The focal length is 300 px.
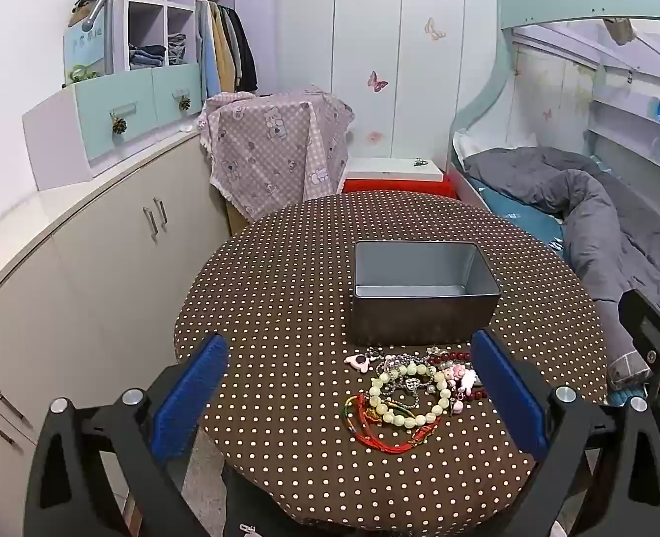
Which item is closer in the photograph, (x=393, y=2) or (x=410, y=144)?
(x=393, y=2)

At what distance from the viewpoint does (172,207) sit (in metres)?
0.94

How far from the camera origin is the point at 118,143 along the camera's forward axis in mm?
720

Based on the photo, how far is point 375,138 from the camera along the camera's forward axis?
174.8cm

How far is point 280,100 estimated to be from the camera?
115.2 centimetres

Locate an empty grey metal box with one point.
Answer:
[424,291]

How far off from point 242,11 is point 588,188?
1.94 m

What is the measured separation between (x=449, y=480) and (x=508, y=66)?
2057mm

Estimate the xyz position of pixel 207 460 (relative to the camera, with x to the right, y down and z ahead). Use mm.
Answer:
(-407, 632, 792)

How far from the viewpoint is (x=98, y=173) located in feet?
2.21

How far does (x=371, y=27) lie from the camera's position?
132.6 cm

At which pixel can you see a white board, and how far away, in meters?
(392, 170), 1.603 meters

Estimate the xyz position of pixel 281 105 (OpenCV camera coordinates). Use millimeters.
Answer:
(-196, -621, 1042)

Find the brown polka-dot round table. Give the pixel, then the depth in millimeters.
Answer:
(299,298), 364 millimeters

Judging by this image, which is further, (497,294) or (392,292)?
(392,292)

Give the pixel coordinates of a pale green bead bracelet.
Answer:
(410,399)

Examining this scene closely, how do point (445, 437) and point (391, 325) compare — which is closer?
point (445, 437)

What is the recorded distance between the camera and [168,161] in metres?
0.88

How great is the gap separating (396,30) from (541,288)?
5.582 ft

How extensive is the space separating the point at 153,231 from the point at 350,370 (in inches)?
32.85

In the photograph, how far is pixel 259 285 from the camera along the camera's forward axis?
384mm
